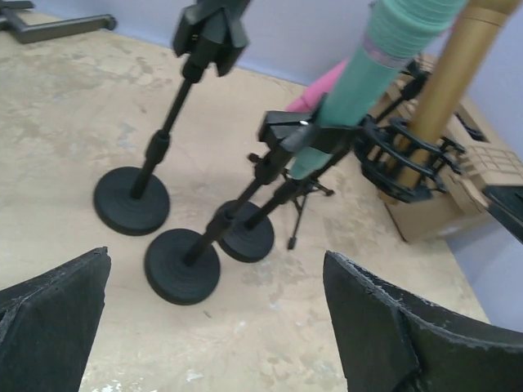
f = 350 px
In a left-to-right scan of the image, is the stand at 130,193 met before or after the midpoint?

before

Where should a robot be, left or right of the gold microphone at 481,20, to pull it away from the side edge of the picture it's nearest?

left

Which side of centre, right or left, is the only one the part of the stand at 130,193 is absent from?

right

